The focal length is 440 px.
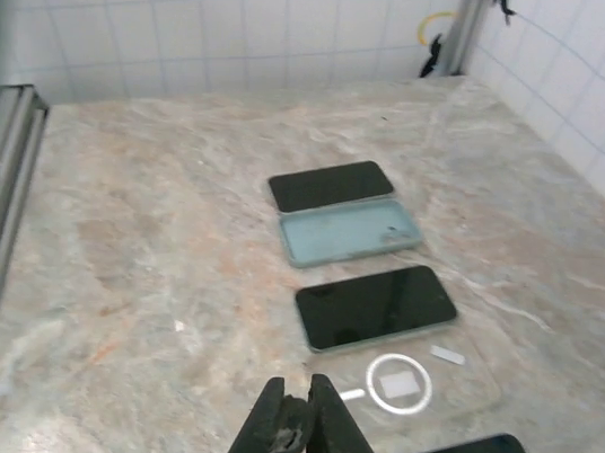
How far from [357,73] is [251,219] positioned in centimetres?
44.5

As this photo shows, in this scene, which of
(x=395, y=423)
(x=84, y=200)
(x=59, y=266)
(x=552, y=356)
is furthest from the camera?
(x=84, y=200)

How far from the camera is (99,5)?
2.059ft

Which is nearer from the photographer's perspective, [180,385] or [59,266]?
[180,385]

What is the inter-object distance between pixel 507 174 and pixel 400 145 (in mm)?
146

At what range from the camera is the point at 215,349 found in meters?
0.384

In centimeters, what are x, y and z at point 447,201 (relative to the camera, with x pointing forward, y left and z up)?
(54.8, -17.7, 3.1)

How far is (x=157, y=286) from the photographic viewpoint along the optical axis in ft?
1.402

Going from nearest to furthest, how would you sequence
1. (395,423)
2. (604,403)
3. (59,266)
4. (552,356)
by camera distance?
(395,423) → (604,403) → (552,356) → (59,266)

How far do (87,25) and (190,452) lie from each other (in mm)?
610

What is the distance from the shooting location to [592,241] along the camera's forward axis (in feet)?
1.688

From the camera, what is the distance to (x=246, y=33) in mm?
713

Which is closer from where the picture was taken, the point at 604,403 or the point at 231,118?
the point at 604,403

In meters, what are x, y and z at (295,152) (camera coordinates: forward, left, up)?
(0.598, 0.010, 0.099)

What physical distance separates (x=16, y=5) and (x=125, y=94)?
0.185 meters

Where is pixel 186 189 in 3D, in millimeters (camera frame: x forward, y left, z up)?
(531, 140, 44)

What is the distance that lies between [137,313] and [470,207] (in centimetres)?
39.7

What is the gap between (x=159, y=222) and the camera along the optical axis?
490 millimetres

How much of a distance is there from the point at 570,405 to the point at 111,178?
1.749 feet

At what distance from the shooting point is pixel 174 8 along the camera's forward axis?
659 mm

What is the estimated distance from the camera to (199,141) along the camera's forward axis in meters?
0.604

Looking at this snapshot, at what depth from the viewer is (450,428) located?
1.144 ft

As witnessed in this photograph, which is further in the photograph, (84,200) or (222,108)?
(222,108)
